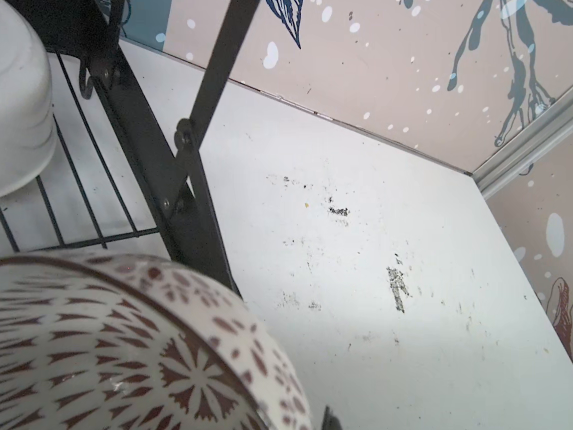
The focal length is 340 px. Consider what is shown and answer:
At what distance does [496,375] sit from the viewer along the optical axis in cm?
31.9

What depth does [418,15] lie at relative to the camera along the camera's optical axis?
16.12 inches

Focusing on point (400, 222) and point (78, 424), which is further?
point (400, 222)

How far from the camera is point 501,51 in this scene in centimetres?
45.4

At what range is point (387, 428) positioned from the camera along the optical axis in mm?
231

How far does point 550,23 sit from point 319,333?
48.4 centimetres

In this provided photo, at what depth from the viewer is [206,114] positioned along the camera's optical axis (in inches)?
5.73

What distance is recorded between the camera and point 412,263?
1.172 ft

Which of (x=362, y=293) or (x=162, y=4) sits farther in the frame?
(x=162, y=4)

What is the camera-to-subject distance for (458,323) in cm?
33.6

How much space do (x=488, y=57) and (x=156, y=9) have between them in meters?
0.419

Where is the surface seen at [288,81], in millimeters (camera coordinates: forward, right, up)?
(440, 5, 156)

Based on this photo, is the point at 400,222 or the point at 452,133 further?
the point at 452,133

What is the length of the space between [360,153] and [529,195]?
0.351 m

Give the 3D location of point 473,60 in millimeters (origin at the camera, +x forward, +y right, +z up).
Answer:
(461, 258, 197)

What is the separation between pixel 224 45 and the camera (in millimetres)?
129

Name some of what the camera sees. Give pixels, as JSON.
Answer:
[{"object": "patterned bowl", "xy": [103, 402]}]

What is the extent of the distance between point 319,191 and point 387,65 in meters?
0.214
